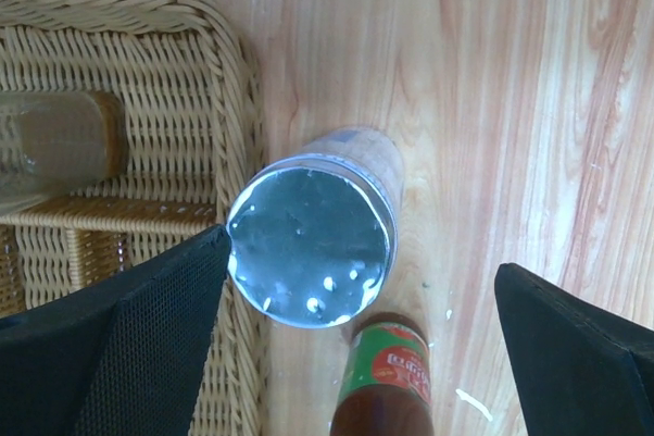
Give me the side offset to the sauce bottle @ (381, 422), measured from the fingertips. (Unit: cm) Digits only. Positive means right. 1.0
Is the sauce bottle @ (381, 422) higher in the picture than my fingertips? no
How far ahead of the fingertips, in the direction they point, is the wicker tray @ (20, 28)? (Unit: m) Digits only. 0.183
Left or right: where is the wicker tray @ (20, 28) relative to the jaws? left
